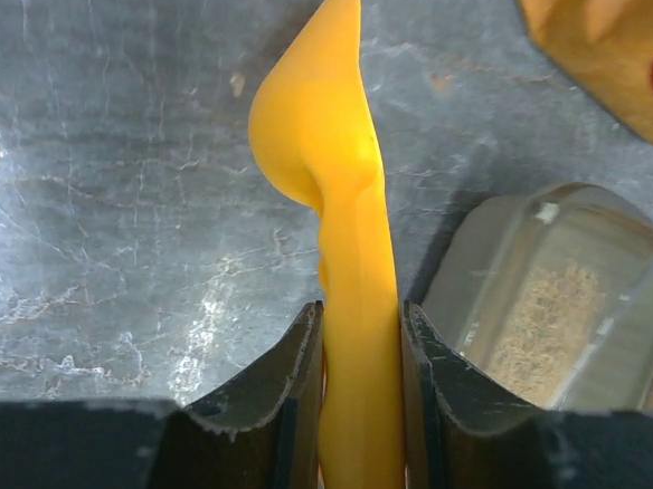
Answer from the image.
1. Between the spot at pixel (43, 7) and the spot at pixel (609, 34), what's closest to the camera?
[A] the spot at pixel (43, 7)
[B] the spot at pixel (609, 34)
[A]
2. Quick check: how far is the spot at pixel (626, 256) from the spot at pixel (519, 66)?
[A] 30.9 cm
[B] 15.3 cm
[B]
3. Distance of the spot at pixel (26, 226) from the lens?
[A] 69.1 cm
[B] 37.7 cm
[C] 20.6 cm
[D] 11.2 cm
[C]
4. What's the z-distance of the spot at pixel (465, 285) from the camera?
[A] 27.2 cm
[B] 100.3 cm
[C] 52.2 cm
[A]
